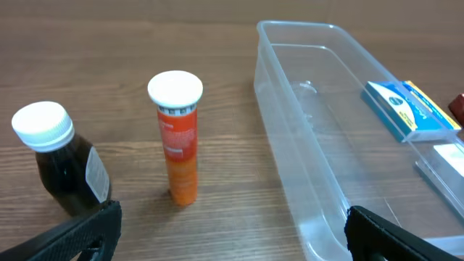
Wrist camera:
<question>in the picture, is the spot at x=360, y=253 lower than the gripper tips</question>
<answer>yes</answer>
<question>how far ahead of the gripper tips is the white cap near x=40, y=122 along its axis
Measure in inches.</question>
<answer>2.6in</answer>
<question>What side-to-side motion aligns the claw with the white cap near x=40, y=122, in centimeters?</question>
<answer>12.2cm to the left</answer>
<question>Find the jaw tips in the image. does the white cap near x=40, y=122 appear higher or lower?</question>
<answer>higher</answer>
